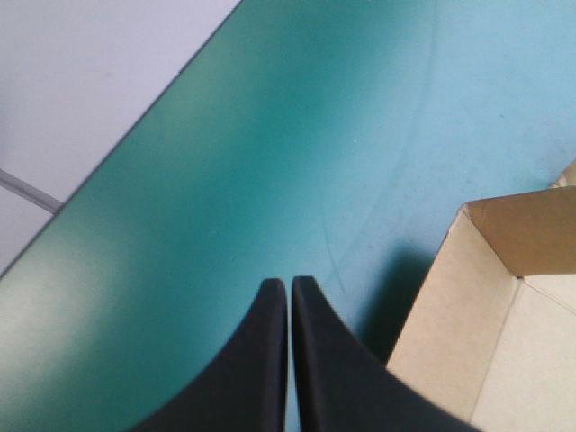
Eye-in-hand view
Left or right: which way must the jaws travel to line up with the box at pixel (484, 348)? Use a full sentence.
In this image, the box sits on the gripper's right.
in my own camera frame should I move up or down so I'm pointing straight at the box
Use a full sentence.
As shown by the wrist cam, the gripper reaches the box in aim by moving down.
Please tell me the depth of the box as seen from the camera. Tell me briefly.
The depth of the box is 341 mm.
